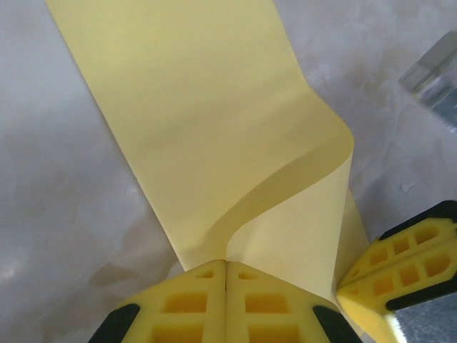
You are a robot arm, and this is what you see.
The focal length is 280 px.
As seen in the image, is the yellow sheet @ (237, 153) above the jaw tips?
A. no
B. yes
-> B
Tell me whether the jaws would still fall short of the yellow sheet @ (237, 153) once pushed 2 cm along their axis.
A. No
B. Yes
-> B
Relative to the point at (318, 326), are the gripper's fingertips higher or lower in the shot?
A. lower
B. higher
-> B
